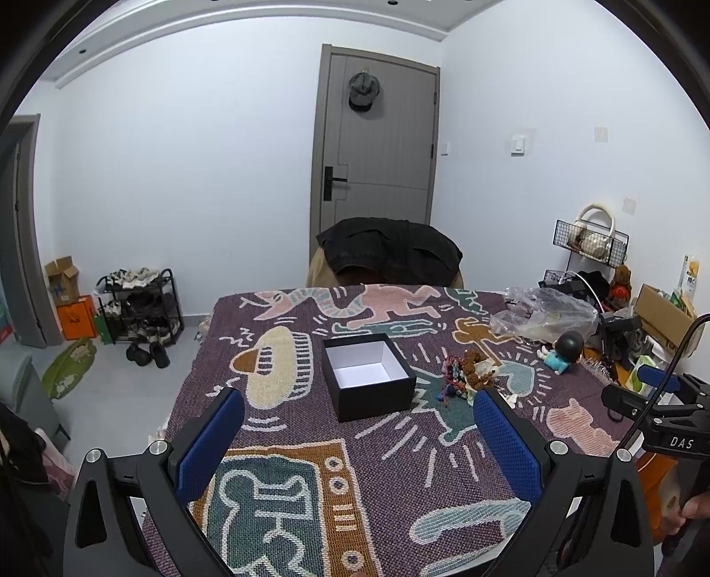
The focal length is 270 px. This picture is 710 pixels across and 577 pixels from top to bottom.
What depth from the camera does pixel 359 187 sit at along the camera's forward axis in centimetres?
171.5

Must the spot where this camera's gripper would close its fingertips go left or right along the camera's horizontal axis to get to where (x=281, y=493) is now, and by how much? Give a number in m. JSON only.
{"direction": "left", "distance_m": 0.079}

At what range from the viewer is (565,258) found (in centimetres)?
86.0

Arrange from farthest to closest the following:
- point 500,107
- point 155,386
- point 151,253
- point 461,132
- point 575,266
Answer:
point 151,253
point 461,132
point 155,386
point 500,107
point 575,266

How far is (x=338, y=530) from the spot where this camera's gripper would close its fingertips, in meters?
0.192

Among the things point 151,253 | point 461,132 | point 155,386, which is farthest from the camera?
point 151,253

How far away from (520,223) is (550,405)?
1.046m

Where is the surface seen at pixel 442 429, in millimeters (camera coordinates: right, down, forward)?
(112, 160, 326)

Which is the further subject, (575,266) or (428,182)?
(428,182)

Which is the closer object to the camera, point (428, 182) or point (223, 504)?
point (223, 504)

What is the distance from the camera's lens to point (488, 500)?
0.220m

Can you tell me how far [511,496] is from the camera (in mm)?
222

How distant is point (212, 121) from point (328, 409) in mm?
1849

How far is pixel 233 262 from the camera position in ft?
5.654

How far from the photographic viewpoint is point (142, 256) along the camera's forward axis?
4.872ft

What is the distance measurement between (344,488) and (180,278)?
6.311 feet

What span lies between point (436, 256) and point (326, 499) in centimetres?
78.1

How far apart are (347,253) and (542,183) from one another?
3.057 ft

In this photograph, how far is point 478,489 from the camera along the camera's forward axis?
0.769ft

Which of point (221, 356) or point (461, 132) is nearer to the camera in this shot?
point (221, 356)

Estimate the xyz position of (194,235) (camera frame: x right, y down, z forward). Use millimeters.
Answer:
(-1097, -495, 1560)

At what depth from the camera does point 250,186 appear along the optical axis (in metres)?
1.538

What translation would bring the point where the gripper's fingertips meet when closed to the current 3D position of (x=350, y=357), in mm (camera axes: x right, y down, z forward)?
(-11, 41, 298)

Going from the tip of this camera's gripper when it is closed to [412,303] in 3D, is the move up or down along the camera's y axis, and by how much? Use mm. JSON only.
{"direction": "up", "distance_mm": 47}

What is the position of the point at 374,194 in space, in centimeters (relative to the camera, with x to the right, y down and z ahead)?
(11.5, -78.8, 176.3)

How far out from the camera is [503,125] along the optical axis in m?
1.035

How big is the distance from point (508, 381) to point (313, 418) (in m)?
0.333
